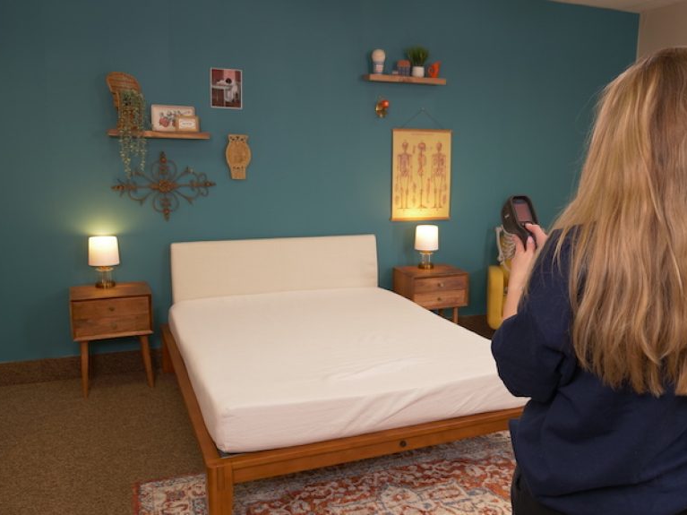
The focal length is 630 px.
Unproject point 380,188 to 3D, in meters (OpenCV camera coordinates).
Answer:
(0.27, -0.51, 4.61)

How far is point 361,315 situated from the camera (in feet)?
11.9

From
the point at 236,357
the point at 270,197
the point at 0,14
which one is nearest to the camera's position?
the point at 236,357

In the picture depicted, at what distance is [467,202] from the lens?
16.0 ft

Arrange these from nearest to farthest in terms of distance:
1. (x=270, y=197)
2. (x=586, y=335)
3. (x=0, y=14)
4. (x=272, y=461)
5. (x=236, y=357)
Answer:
1. (x=586, y=335)
2. (x=272, y=461)
3. (x=236, y=357)
4. (x=0, y=14)
5. (x=270, y=197)

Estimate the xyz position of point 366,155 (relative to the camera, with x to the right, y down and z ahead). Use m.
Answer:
(0.17, -0.74, 4.53)

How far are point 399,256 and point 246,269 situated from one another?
1.21m

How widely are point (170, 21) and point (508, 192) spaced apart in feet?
9.08

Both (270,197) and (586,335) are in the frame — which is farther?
(270,197)

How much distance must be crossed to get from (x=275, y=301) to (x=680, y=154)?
10.6 feet

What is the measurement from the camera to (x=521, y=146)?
498 centimetres

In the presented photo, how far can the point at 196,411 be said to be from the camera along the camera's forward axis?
2.71 m

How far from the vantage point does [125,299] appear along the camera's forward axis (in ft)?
12.2

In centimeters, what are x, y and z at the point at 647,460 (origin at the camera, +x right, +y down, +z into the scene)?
(51, 34, 103)

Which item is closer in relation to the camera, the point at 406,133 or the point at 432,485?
the point at 432,485

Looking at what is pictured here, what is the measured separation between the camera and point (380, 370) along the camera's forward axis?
8.80 ft

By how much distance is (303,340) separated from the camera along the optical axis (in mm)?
3124

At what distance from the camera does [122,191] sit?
13.1 feet

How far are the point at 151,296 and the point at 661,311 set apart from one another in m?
3.42

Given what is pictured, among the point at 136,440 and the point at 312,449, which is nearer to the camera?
the point at 312,449

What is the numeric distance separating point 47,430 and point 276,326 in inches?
49.5

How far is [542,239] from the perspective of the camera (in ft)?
4.29

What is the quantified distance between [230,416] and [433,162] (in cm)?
295
